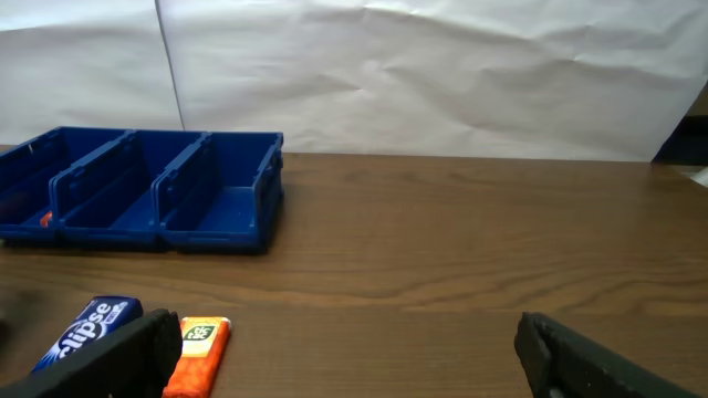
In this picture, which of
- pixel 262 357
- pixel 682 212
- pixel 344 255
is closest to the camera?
pixel 262 357

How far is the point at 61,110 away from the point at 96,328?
49.3 cm

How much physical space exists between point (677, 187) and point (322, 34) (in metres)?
0.579

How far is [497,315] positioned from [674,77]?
0.509 m

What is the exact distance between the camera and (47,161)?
44.2 cm

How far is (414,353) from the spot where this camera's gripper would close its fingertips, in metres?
0.213

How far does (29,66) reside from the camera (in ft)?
1.819

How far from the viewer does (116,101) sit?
0.576 metres

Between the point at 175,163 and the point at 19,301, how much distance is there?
18.2 cm

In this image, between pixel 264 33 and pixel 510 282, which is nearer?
pixel 510 282

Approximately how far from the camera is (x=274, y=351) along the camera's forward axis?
285 millimetres

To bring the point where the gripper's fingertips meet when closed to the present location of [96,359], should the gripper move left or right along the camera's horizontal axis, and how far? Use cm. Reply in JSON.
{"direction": "left", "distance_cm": 4.8}

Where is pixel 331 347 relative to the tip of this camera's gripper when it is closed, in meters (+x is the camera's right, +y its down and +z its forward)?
(-0.017, 0.085, 0.189)

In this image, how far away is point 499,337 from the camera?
30.1cm

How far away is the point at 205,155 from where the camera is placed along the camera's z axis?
0.443m

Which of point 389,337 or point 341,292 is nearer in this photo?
point 389,337

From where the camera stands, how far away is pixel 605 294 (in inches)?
13.68

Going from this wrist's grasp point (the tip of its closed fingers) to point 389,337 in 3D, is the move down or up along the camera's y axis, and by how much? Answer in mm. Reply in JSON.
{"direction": "down", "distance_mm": 81}

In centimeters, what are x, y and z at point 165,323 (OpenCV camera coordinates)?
(-4.7, 3.0, 9.0)

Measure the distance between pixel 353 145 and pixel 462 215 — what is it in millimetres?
231

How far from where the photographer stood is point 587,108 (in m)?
0.571

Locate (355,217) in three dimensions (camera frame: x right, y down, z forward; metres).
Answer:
(0.004, 0.018, 0.455)

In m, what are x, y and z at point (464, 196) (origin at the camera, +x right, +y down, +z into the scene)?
(0.156, -0.009, 0.505)

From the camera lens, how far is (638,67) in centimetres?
53.7

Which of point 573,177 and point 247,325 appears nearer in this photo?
point 247,325

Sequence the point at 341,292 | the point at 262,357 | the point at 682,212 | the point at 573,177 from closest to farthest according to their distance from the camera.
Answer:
1. the point at 262,357
2. the point at 341,292
3. the point at 682,212
4. the point at 573,177

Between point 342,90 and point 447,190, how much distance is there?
223 mm
